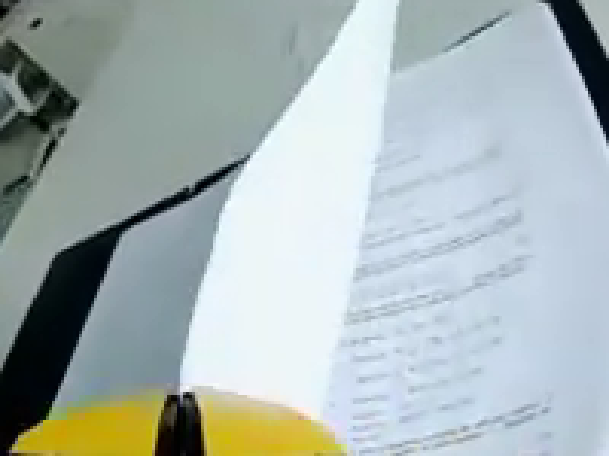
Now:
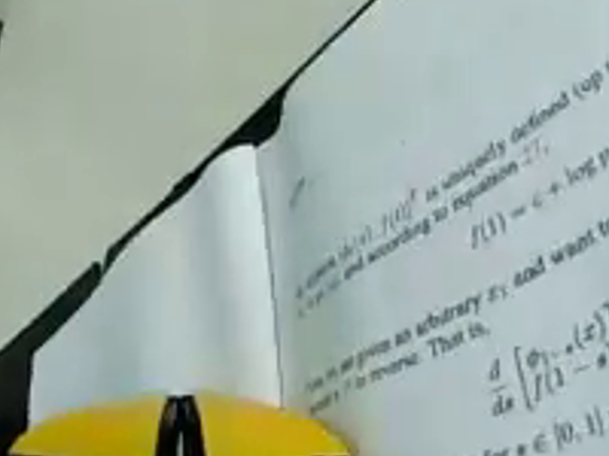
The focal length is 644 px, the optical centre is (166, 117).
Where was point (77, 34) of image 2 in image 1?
[188, 87]
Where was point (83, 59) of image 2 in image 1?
[192, 99]
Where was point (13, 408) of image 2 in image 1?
[93, 259]
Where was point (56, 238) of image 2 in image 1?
[153, 179]
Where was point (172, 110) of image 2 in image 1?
[252, 125]
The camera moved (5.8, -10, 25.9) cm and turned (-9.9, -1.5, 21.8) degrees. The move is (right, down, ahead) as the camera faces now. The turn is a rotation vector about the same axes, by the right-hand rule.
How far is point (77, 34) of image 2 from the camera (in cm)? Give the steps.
Match in image 1: (188, 87)
Lens distortion: small
Without the rotation = (188, 87) rotated by (9.9, 1.5, -21.8) degrees = (171, -33)
Disparity in x = 171 − 77 = 94 px
Pixels from centre = 171 − 166 = 5 px
Depth = (focal length × move right − pixels from centre × move ahead) / disparity = (644 × 5.8 − 5 × 25.9) / 94 = (3735.2 − 129.5) / 94 = 3605.7 / 94 = 38.4 cm
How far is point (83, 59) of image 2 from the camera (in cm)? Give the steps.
Match in image 1: (192, 99)
Lens distortion: small
Without the rotation = (192, 99) rotated by (9.9, 1.5, -21.8) degrees = (179, -23)
Disparity in x = 179 − 83 = 96 px
Pixels from centre = 179 − 166 = 13 px
Depth = (focal length × move right − pixels from centre × move ahead) / disparity = (644 × 5.8 − 13 × 25.9) / 96 = (3735.2 − 336.7) / 96 = 3398.5 / 96 = 35.4 cm
